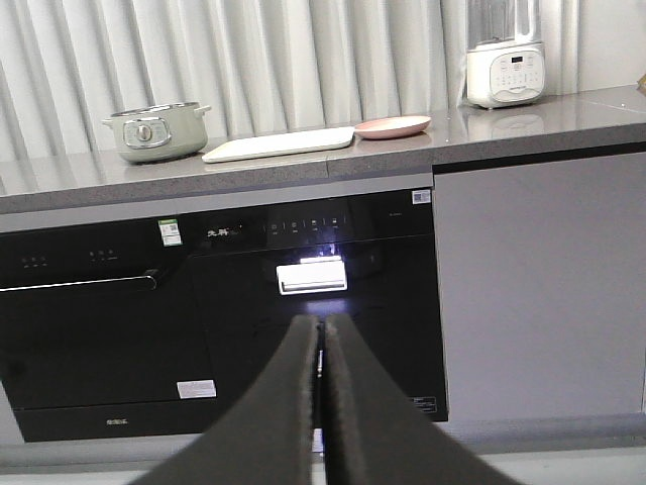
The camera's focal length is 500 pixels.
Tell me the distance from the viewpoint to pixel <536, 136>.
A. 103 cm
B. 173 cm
A
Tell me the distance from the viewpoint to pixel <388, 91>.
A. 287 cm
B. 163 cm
B
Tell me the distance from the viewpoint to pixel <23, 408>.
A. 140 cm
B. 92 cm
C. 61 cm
A
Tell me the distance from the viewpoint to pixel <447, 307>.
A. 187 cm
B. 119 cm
B
